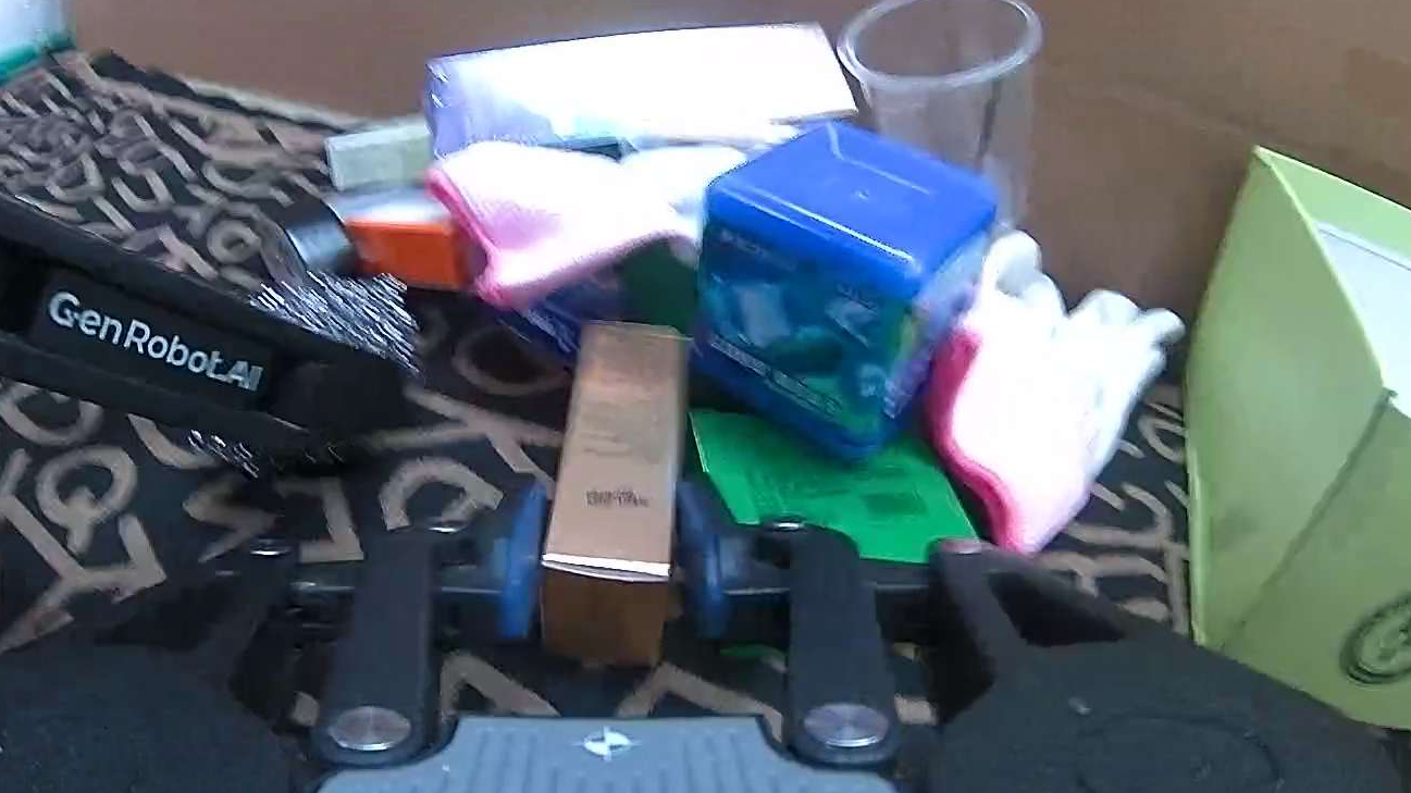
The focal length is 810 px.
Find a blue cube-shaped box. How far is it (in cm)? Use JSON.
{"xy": [842, 249], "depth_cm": 15.6}
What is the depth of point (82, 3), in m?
0.516
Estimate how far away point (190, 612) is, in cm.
7.5
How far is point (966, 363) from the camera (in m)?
0.175
